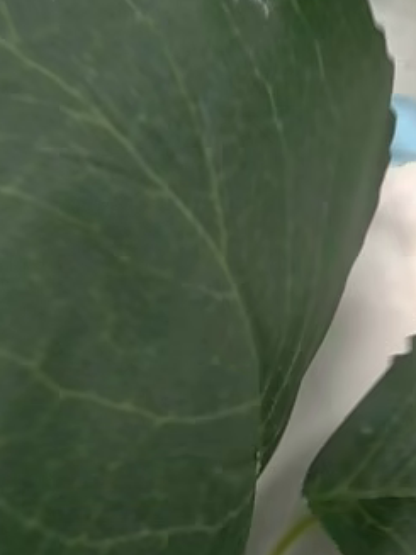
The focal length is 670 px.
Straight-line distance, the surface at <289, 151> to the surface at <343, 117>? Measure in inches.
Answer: 0.5 inches
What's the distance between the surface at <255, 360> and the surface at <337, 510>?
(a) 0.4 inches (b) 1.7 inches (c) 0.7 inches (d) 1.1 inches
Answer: (b) 1.7 inches
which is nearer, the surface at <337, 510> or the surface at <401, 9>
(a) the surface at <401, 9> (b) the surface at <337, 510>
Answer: (b) the surface at <337, 510>
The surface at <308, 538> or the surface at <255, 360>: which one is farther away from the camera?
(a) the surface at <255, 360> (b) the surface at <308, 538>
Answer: (b) the surface at <308, 538>
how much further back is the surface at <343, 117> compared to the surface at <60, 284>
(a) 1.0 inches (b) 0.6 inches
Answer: (a) 1.0 inches
